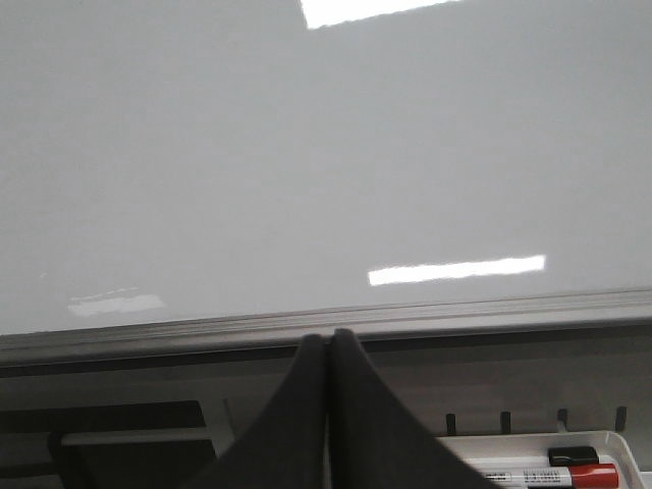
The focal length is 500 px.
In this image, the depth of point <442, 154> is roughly 317 mm.
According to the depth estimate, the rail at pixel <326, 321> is 312 mm from the camera.
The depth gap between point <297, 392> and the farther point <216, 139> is 260 mm.
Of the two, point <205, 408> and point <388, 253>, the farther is point <205, 408>.
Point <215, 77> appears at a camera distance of 354 mm.
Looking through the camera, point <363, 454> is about 68 mm away.
